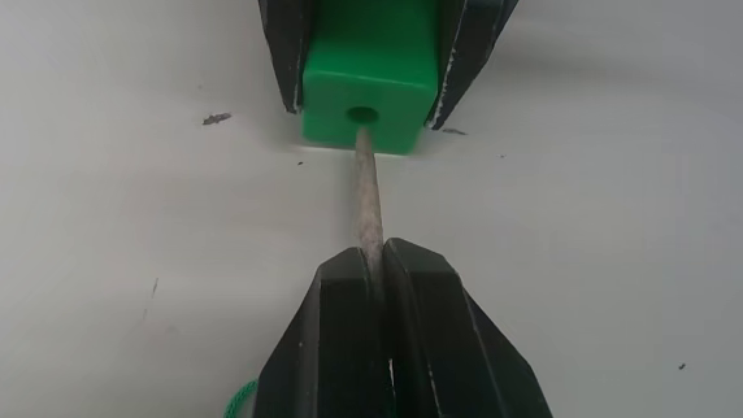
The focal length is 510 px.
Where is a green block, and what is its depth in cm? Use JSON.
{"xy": [372, 73], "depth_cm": 10.3}
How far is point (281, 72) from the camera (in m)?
0.111
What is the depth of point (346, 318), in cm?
6.8
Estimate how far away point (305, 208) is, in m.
0.122
